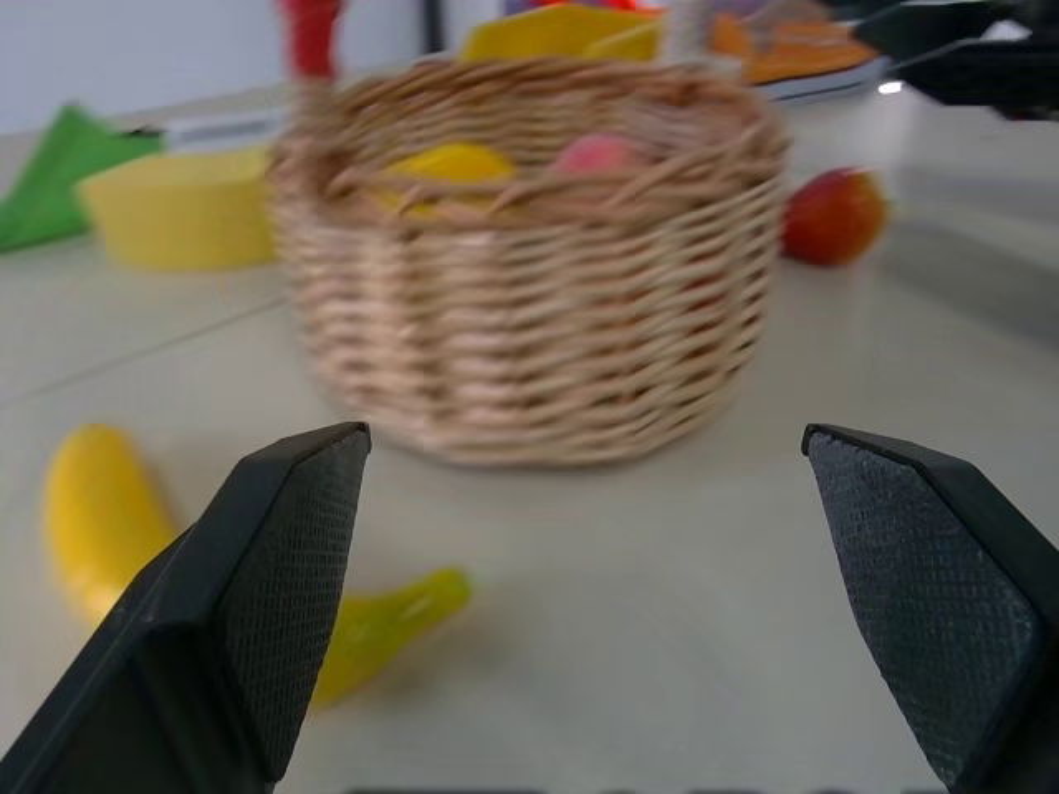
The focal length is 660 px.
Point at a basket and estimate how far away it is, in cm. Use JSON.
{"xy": [530, 315], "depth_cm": 19.7}
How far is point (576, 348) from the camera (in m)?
0.205
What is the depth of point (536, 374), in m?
0.211
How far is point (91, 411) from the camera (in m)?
0.267
